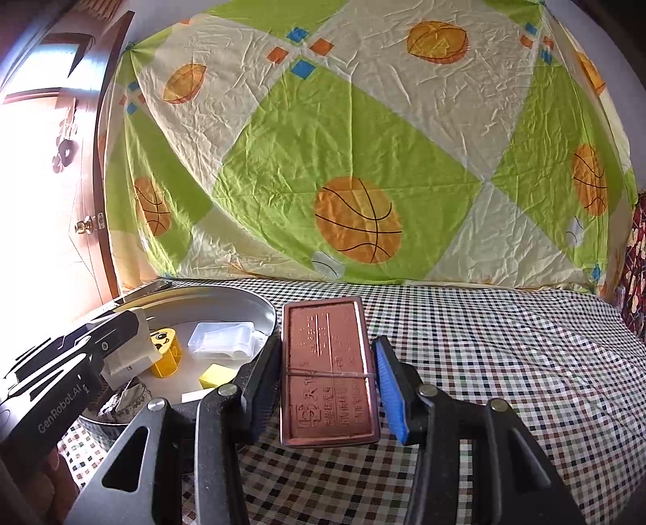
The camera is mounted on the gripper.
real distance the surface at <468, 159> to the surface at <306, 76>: 33 centimeters.
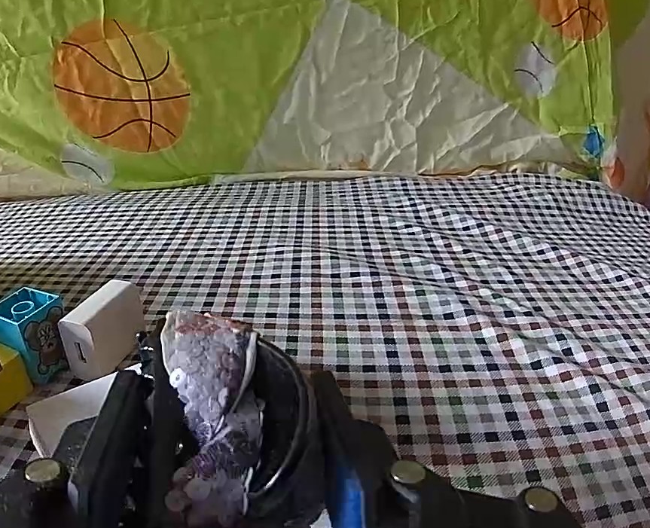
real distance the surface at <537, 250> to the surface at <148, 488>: 36 centimeters.
